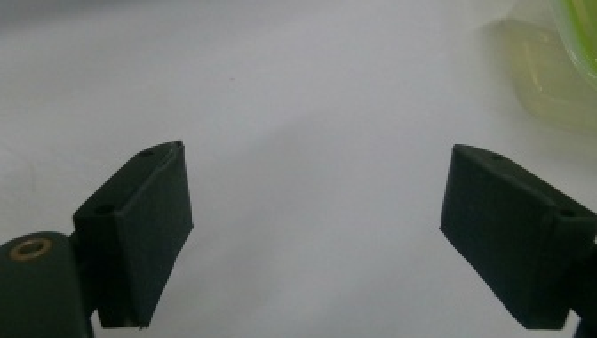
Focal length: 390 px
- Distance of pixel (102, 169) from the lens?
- around 5.8 inches
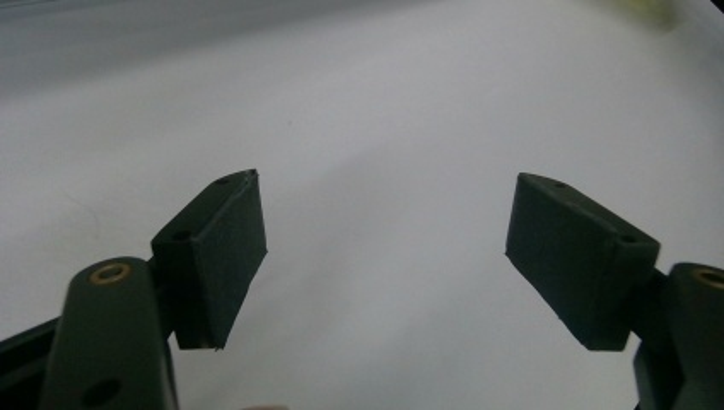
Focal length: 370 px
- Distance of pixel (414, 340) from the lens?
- around 6.3 inches
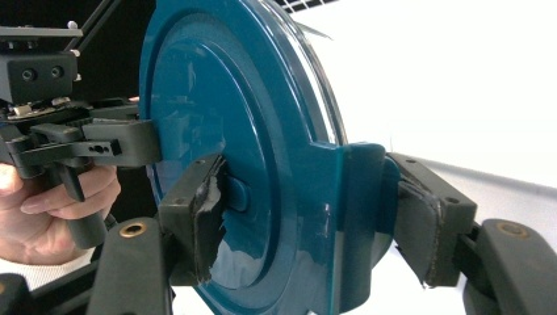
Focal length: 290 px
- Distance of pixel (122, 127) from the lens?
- around 5.8 inches
